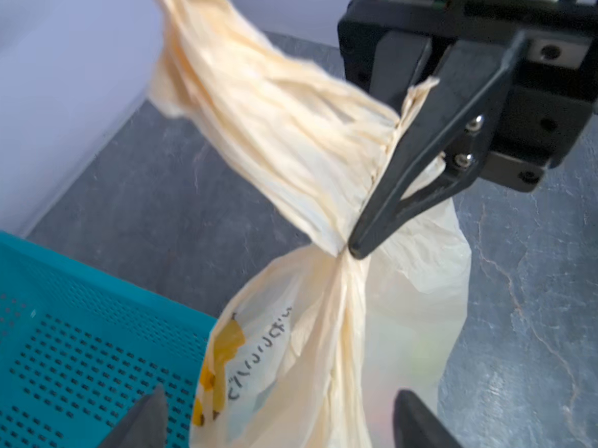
1. How far forward is the teal perforated basket at x=28, y=346, measured from the fingertips along where the gripper points?
approximately 24.6 cm
2. The teal perforated basket at x=28, y=346 left of the gripper?
yes
